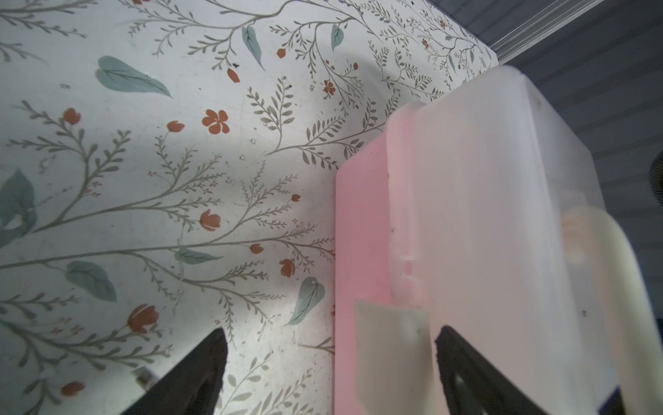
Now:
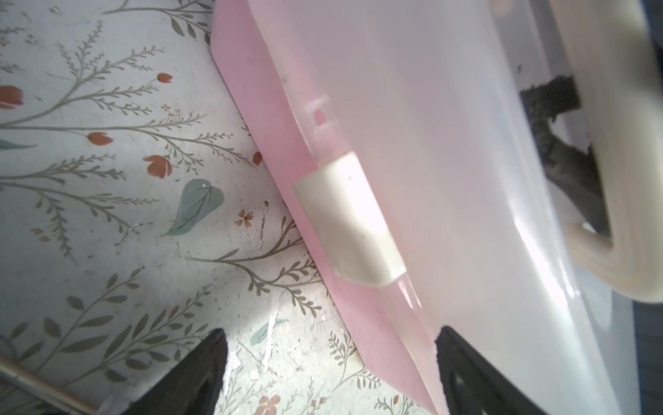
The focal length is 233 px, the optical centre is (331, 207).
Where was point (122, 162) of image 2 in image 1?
[267, 266]
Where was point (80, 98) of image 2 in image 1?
[249, 219]
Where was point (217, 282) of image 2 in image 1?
[316, 366]
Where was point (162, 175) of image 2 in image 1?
[288, 275]
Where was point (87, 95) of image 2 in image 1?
[252, 216]
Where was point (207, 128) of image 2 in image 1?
[318, 235]
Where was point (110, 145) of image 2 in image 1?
[261, 253]
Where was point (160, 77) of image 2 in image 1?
[293, 197]
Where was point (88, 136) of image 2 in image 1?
[250, 247]
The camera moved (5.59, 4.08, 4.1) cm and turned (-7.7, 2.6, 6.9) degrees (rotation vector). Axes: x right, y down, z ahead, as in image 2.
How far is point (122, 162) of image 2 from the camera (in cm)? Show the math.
In image 1: (267, 266)
Lens distortion: small
With the camera's turn undone = (267, 266) rotated by (7.7, -2.6, -6.9) degrees = (263, 242)
Shift in x = 263 - 122 = 141 px
Pixels from centre = 263 - 331 = -68 px
Depth = (focal length * move right - pixels from centre * move ahead) / shift = (233 * 5.59 - (-68) * 4.1) / 141 = (1302.47 - (-278.8)) / 141 = 1581.27 / 141 = 11.2 cm
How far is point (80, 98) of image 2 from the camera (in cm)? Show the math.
In image 1: (249, 219)
Lens distortion: small
With the camera's turn undone = (249, 219) rotated by (7.7, -2.6, -6.9) degrees = (237, 198)
Shift in x = 237 - 80 = 157 px
Pixels from centre = 237 - 331 = -94 px
Depth = (focal length * move right - pixels from centre * move ahead) / shift = (233 * 5.59 - (-94) * 4.1) / 157 = (1302.47 - (-385.4)) / 157 = 1687.87 / 157 = 10.8 cm
